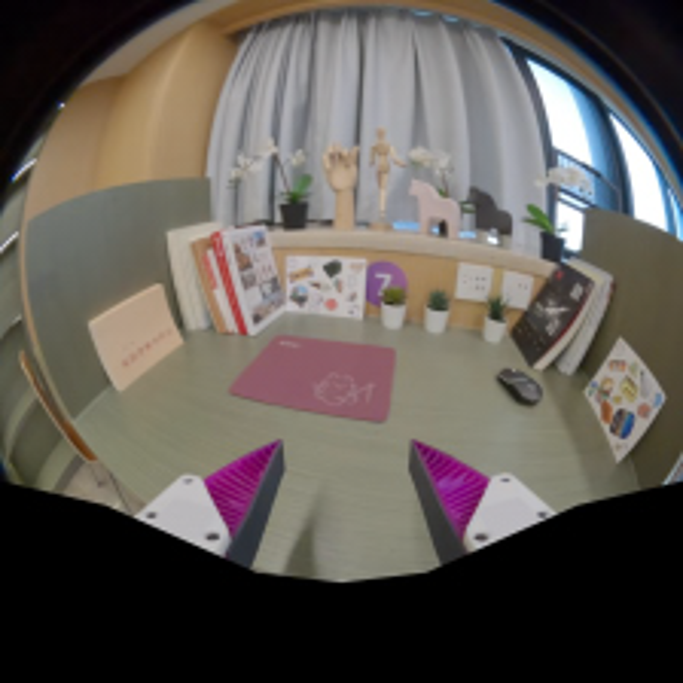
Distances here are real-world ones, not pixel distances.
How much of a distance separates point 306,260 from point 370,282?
0.17 meters

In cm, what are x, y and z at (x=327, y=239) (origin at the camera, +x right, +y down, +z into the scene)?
(-3.5, -24.8, 62.3)

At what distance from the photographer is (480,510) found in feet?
0.24

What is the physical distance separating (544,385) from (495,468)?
10.18 inches

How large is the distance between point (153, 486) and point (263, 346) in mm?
373

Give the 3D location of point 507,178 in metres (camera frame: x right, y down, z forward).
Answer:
(0.603, -0.591, 0.687)

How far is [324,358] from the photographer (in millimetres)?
509

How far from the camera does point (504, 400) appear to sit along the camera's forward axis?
15.26 inches

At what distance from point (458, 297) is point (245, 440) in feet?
1.81

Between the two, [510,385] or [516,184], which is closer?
[510,385]

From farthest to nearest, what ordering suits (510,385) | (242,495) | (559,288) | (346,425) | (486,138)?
(486,138)
(559,288)
(510,385)
(346,425)
(242,495)

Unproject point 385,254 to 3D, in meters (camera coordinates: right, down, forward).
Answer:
(0.104, -0.205, 0.608)

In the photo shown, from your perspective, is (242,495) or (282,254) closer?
(242,495)

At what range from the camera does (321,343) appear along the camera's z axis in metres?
0.56

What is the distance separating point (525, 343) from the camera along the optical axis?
20.52 inches

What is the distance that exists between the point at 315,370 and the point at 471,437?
0.931 feet

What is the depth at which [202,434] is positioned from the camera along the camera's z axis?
1.075ft

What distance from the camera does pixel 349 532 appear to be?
0.22 m

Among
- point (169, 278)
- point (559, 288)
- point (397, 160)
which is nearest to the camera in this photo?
point (559, 288)

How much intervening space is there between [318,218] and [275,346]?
1.885 ft

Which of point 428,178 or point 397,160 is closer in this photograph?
point 397,160

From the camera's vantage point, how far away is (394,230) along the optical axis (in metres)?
0.70

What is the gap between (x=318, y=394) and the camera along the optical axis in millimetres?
414
